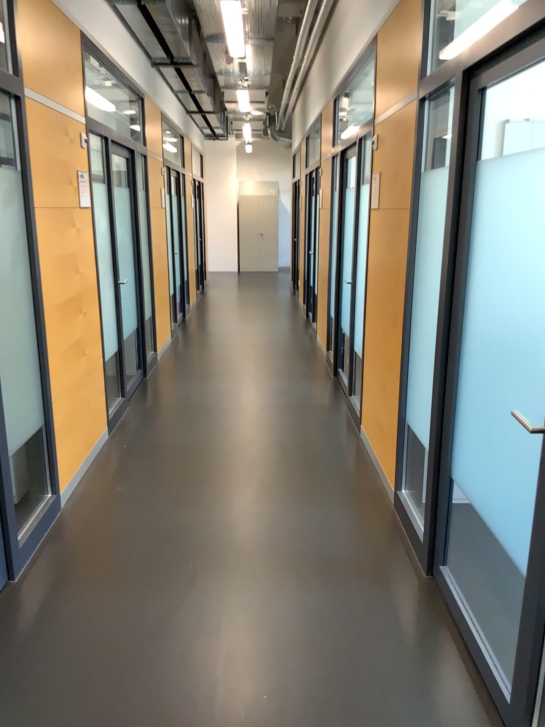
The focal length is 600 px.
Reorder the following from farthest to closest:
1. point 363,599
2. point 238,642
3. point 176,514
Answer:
point 176,514 > point 363,599 > point 238,642

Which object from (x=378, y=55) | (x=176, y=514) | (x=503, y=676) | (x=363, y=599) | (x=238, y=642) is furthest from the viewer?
(x=378, y=55)

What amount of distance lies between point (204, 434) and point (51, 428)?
1.40m

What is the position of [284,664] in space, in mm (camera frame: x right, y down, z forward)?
(41, 1058, 2138)

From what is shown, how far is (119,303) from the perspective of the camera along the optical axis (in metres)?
4.68

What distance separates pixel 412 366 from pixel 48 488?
190cm

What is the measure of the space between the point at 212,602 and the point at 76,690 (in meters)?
0.62

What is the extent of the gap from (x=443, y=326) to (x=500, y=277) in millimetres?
424

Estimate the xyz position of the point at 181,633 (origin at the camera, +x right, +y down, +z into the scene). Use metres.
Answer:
(-0.34, 1.02, 2.29)

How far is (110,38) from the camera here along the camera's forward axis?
14.2 ft

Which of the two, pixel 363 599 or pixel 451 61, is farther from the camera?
pixel 363 599

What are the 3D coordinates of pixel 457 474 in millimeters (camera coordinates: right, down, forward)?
(744, 445, 2435)

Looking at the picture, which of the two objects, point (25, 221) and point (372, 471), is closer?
point (25, 221)

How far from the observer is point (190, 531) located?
9.89 feet

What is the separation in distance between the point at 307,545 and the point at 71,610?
1084 millimetres

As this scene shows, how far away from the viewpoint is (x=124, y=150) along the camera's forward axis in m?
4.89

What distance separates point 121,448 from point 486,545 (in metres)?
2.35

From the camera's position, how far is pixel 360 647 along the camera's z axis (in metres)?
2.22

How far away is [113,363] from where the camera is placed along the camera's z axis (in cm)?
449

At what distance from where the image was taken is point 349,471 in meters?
3.69

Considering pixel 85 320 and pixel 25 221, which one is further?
pixel 85 320

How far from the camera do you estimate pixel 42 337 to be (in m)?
2.90

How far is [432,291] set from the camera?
2.70 metres
